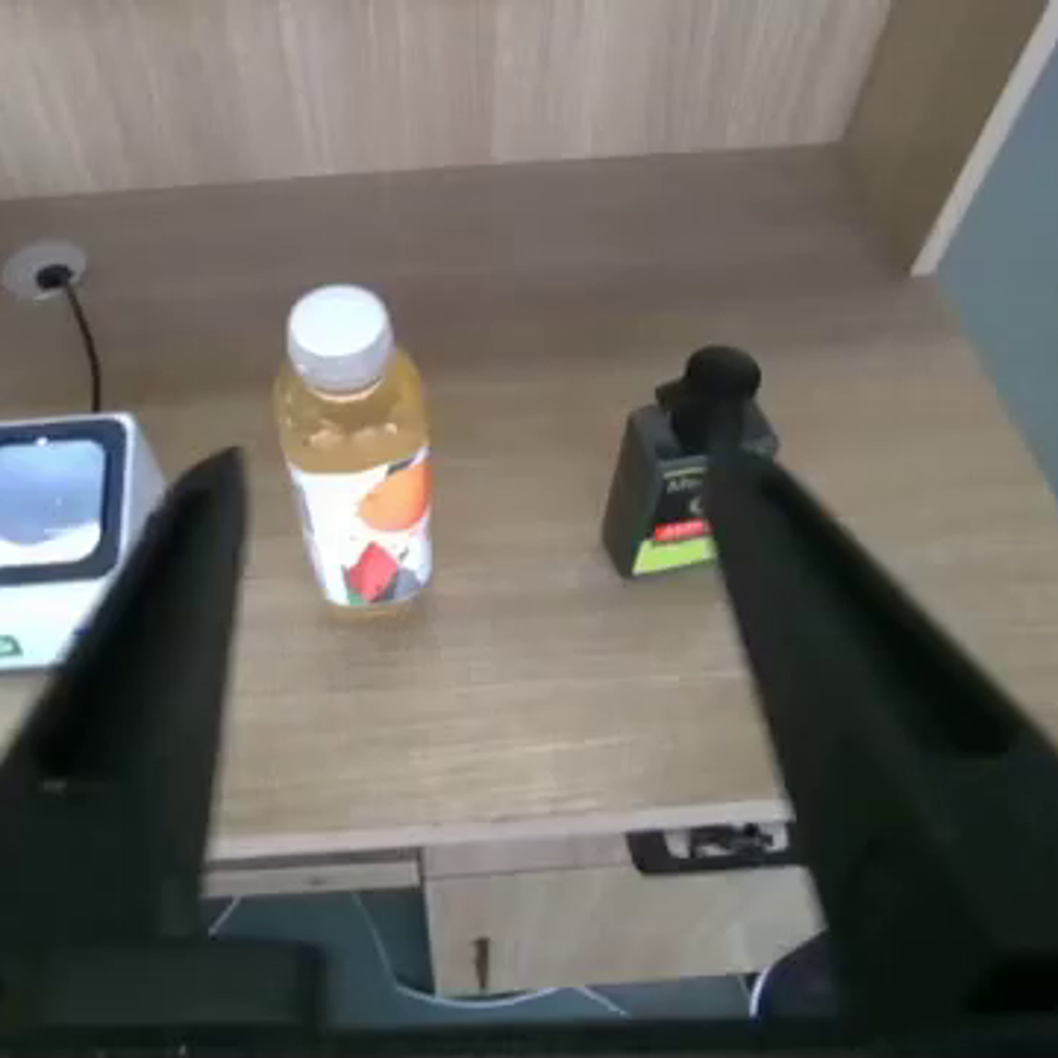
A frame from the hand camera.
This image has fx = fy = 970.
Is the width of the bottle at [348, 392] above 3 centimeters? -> Yes.
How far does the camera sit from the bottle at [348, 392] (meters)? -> 0.370
